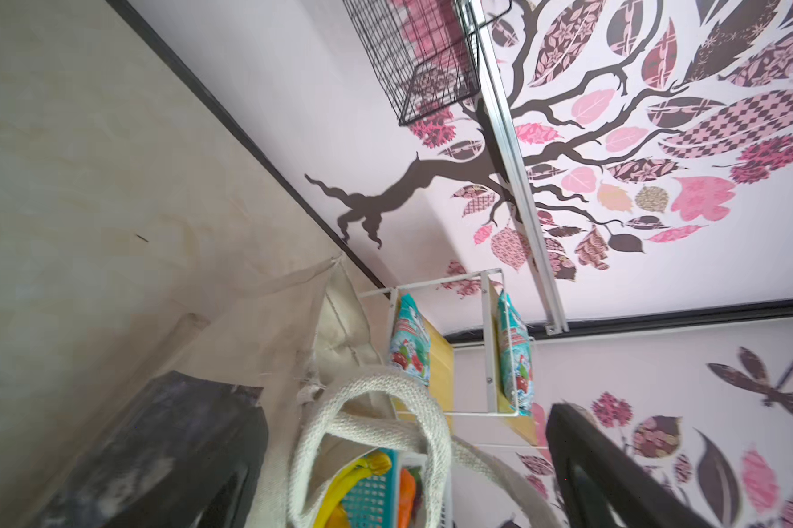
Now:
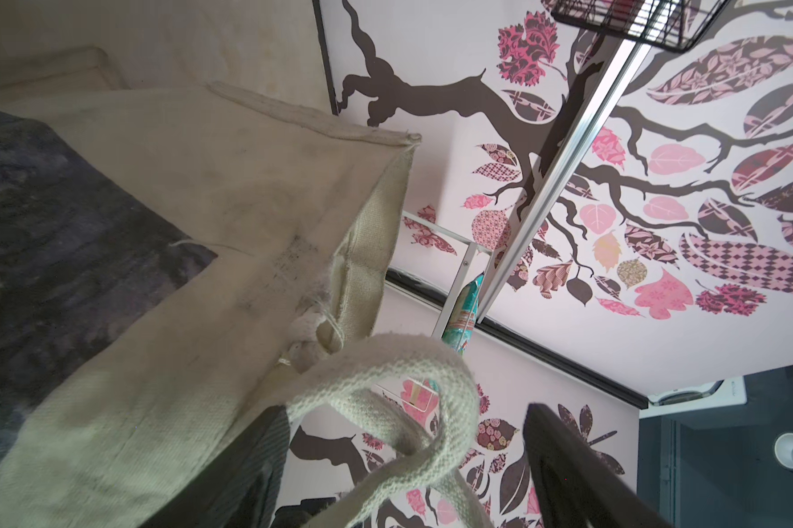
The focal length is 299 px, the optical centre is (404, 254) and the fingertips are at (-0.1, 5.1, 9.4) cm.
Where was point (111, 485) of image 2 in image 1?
out of view
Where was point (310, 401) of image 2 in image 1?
[311, 436]
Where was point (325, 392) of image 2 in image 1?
[315, 426]
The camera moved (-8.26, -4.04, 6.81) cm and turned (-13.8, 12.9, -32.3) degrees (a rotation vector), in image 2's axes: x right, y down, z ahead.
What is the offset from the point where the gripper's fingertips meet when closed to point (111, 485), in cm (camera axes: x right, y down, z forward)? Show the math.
Match in image 1: out of view, so can't triangulate
Depth by eye ≈ 11.0 cm
Right of the camera ≈ -10.8 cm
Down from the camera ≈ 8.0 cm
Offset = (right, down, depth) - fingertips = (-10.8, 8.0, 11.0) - (-0.1, 5.1, 9.4) = (-10.7, 2.9, 1.6) cm
Between the fingers? no
